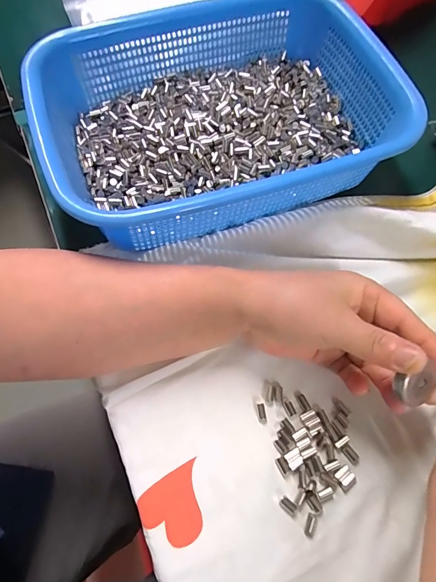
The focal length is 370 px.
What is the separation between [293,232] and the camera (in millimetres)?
288

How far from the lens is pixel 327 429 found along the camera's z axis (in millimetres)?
255

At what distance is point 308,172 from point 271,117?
0.398 feet

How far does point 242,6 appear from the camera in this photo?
1.090 feet

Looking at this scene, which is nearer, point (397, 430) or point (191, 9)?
point (397, 430)

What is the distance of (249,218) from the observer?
303 millimetres

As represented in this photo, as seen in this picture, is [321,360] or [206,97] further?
[206,97]

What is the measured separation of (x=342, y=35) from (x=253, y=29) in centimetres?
8.3

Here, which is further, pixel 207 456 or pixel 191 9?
pixel 191 9

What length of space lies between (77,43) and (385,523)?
433 mm

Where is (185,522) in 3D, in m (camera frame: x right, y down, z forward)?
(-0.021, 0.148, 0.234)

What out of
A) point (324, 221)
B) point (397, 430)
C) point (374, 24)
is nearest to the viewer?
point (397, 430)

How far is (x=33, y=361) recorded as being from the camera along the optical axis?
0.23m

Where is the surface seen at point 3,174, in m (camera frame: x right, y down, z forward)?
(-0.739, -0.401, 1.263)

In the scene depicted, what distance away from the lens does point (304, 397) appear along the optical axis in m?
0.26

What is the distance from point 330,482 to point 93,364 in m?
0.17

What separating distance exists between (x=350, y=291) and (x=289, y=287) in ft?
0.12

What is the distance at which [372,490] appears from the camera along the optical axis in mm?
239

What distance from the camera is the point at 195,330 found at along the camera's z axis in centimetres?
23.9

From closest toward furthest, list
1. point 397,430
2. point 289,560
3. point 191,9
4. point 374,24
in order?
1. point 289,560
2. point 397,430
3. point 191,9
4. point 374,24

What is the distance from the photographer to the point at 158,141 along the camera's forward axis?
0.33 meters

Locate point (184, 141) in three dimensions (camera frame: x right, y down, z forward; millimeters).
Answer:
(-29, -131, 319)

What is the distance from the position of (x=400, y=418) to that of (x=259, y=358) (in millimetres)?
106
